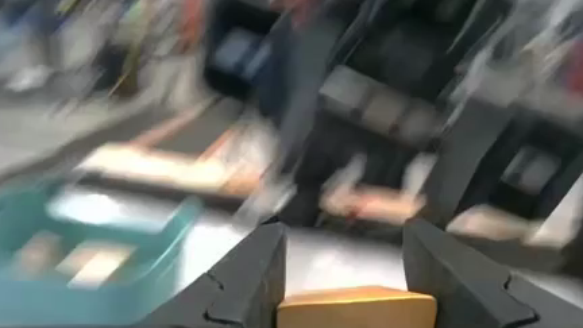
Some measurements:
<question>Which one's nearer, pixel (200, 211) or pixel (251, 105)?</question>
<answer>pixel (251, 105)</answer>
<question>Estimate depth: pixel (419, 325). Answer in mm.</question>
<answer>83</answer>
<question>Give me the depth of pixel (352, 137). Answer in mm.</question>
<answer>201</answer>
